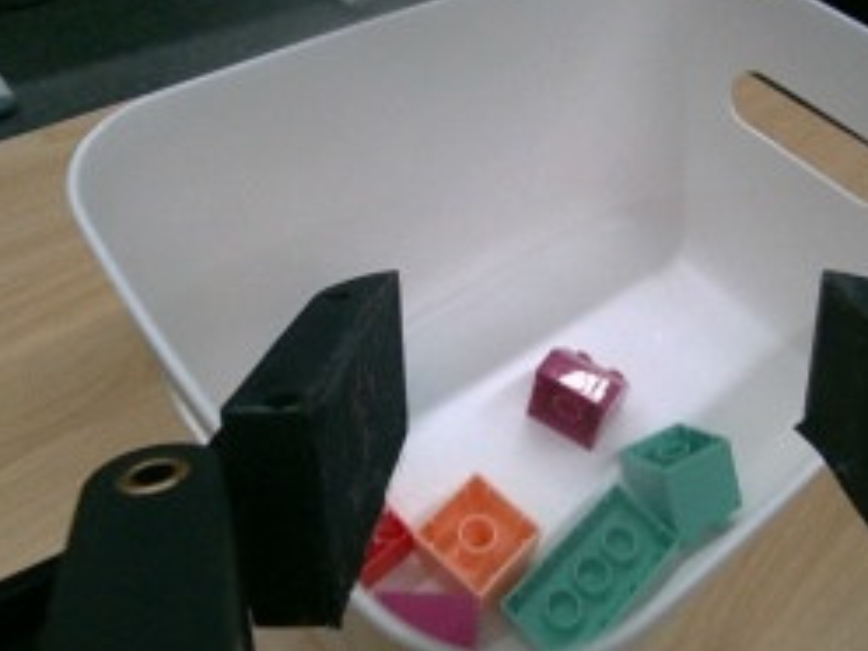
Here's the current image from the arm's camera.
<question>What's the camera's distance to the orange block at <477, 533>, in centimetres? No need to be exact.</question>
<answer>Approximately 26 cm.</answer>
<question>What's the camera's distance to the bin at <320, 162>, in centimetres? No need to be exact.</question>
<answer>Approximately 26 cm.</answer>
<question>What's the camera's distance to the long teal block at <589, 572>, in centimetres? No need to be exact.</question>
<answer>Approximately 27 cm.</answer>
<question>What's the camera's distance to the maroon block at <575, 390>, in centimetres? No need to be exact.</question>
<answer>Approximately 30 cm.</answer>
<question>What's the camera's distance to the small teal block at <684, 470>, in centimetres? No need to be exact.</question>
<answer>Approximately 28 cm.</answer>
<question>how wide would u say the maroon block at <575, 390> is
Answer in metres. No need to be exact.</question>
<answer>Approximately 0.03 m.</answer>
